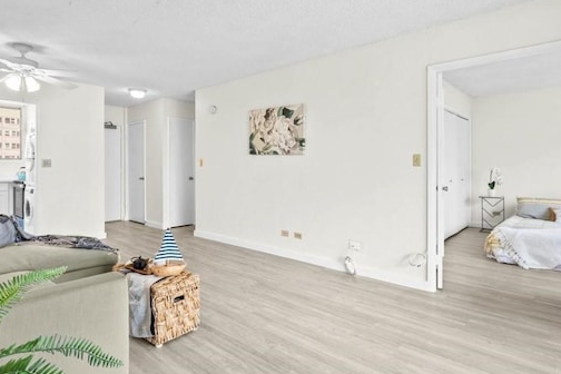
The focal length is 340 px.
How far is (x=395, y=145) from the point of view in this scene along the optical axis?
3471 mm

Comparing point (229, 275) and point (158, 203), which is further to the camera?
point (158, 203)

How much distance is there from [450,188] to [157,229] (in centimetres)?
504

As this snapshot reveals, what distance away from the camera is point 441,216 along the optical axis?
10.8ft

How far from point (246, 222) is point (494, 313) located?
3019 millimetres

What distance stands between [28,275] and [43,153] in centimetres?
466

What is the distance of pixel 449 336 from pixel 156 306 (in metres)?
1.99

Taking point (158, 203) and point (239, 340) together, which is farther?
point (158, 203)

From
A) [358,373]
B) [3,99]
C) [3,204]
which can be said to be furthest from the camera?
[3,204]

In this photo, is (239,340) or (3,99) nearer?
(239,340)

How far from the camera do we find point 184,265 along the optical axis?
2.40 m

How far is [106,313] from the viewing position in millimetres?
1400

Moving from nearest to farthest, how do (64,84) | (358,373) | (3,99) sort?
1. (358,373)
2. (64,84)
3. (3,99)

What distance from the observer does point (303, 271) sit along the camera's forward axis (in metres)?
3.85

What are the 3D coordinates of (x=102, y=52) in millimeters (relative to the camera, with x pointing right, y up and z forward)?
(-1958, 1477, 3565)

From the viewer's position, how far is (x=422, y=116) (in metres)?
3.29

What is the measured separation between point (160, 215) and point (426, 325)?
15.8ft

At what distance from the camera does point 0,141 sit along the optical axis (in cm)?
574

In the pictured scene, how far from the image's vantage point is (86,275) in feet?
8.27

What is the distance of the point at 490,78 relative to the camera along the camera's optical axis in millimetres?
5143

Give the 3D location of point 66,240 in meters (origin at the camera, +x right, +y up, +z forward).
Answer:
(-1.90, -0.48, 2.87)

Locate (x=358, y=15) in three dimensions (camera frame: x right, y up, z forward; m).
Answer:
(0.65, 1.45, 2.89)

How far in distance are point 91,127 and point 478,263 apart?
223 inches
